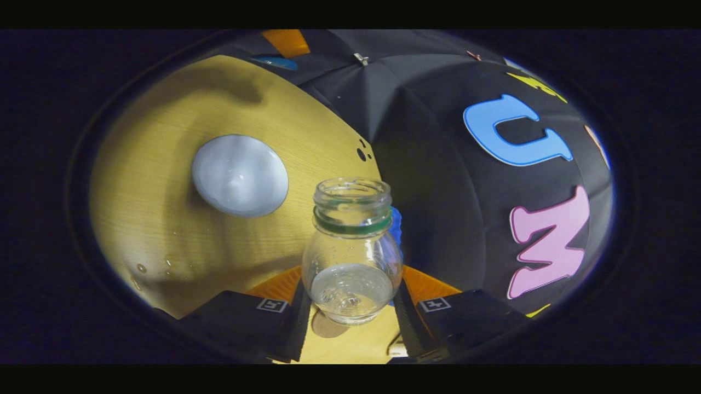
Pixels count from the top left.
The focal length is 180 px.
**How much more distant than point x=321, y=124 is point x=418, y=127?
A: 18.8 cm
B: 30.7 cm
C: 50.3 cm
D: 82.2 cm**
A: 18.8 cm

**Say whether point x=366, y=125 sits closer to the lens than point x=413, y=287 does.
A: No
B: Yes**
A: No

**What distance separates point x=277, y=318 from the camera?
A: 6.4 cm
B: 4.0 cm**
A: 6.4 cm

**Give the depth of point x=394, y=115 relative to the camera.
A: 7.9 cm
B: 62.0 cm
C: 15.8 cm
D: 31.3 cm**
B: 62.0 cm

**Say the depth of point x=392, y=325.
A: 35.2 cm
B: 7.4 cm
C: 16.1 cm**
A: 35.2 cm

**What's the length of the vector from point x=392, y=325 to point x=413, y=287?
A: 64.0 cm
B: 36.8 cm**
B: 36.8 cm

